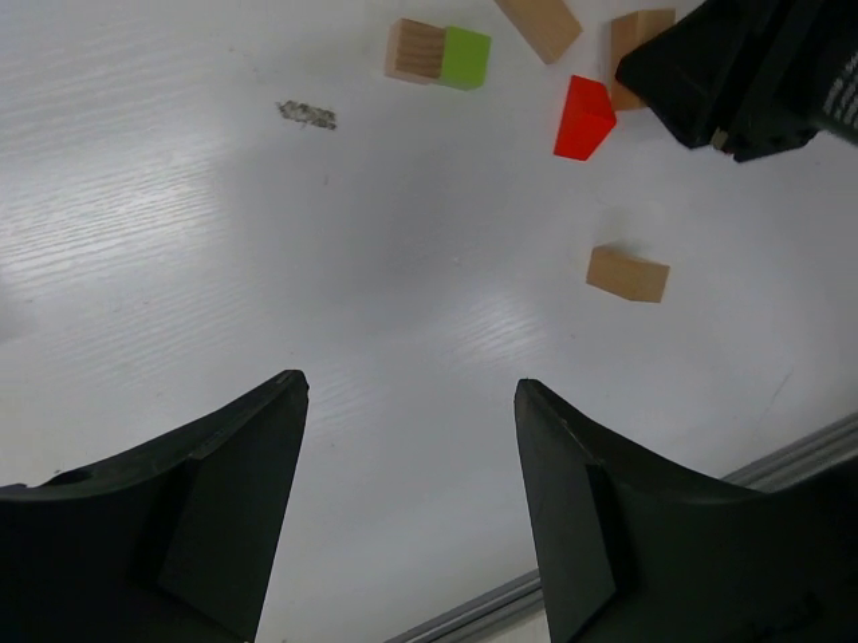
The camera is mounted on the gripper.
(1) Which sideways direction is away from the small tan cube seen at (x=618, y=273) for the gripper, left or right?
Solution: left
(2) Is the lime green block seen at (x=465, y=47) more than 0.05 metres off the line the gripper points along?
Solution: nope
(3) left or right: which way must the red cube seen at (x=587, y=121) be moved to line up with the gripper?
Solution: left
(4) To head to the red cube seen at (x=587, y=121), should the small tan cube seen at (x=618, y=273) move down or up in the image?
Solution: up
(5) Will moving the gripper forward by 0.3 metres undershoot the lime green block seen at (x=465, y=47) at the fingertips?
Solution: nope
